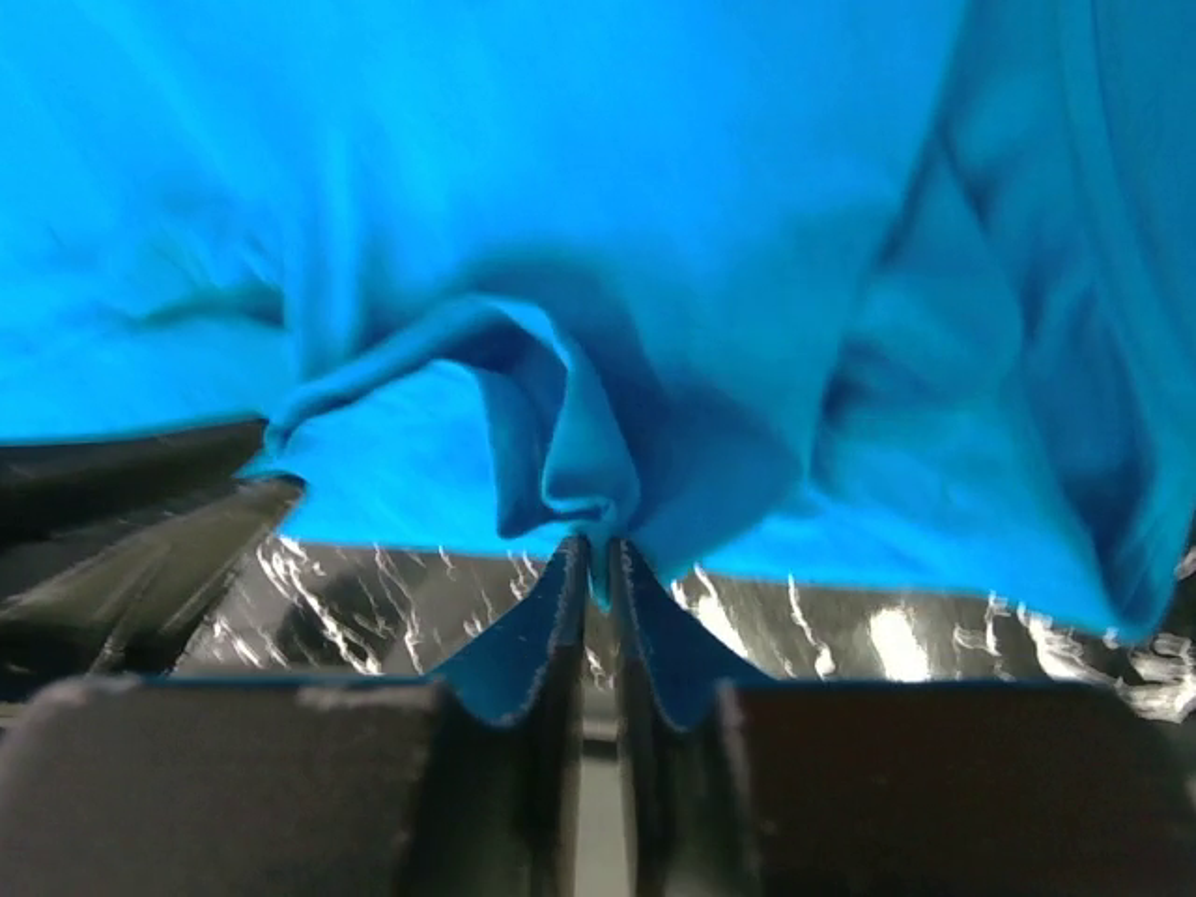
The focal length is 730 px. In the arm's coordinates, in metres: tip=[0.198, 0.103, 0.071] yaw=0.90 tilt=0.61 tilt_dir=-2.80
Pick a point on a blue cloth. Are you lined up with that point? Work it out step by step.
Blue cloth: pixel (774, 290)
Where the gripper would land if lowered vertically: (629, 516)
Error right in the image ≈ 0.018 m
Error up in the image ≈ 0.046 m
Image right, in the arm's axes = (cos(yaw), sin(yaw)) = (cos(0.90), sin(0.90)) = (0.622, 0.783)
Image up, in the arm's axes = (-sin(yaw), cos(yaw)) = (-0.783, 0.622)
Move = error right × image right + error up × image up = 0.018 × (0.622, 0.783) + 0.046 × (-0.783, 0.622) = (-0.025, 0.043) m
New position = tip + move = (0.198, 0.103) + (-0.025, 0.043) = (0.173, 0.146) m
Length of the move = √((-0.025)² + 0.043²) = 0.050 m
Lined up (within 0.02 m)? 0.050 ≥ 0.02, so no
